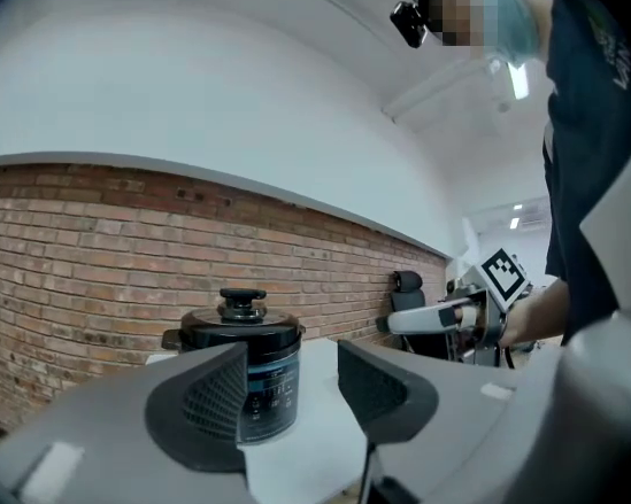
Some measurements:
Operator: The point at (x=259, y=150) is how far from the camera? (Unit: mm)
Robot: approx. 635mm
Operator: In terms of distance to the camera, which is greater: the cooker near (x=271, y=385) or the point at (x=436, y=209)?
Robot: the point at (x=436, y=209)
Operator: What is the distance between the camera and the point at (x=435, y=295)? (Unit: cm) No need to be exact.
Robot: approx. 201cm
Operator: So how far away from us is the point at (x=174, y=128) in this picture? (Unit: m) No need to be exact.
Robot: approx. 0.43m
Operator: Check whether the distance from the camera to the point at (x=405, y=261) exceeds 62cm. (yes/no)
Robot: yes
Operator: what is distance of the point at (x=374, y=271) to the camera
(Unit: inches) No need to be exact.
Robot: approx. 48in
